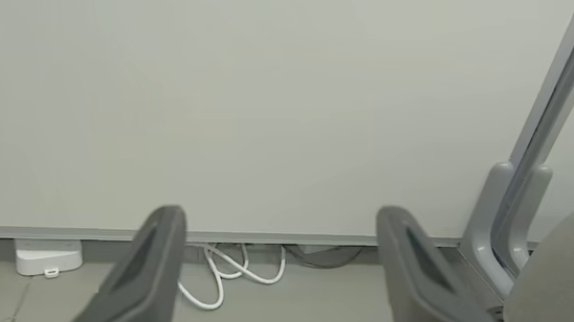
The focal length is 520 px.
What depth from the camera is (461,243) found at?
0.925m

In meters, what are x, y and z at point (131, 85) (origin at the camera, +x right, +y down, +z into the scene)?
(-0.201, -0.098, 0.673)

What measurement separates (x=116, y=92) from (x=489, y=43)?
522mm

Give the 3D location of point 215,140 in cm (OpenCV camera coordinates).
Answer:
(-10.1, -2.9, 73.3)

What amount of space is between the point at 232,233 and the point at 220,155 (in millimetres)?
144

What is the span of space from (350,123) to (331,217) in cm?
17.0

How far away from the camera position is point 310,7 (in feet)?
2.186

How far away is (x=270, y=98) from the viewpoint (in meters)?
0.716

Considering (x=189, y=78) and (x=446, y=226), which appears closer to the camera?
(x=189, y=78)

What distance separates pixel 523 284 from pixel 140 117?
0.553 meters

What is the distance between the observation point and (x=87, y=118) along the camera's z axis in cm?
68.4

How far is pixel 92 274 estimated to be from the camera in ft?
2.621

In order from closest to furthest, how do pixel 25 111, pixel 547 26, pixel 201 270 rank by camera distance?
pixel 25 111 → pixel 547 26 → pixel 201 270

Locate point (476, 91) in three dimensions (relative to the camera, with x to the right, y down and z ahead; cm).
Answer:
(28.6, -10.5, 77.1)

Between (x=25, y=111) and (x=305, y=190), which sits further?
(x=305, y=190)

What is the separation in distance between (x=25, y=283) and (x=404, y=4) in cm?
67.2

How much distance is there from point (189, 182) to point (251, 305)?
216mm

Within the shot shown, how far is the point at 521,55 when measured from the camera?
756mm

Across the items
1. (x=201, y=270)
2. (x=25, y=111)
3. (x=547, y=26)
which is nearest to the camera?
(x=25, y=111)

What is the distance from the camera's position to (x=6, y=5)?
60.2cm

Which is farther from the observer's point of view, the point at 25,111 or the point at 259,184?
the point at 259,184

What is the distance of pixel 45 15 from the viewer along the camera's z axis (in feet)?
2.011

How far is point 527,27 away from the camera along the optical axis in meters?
0.734
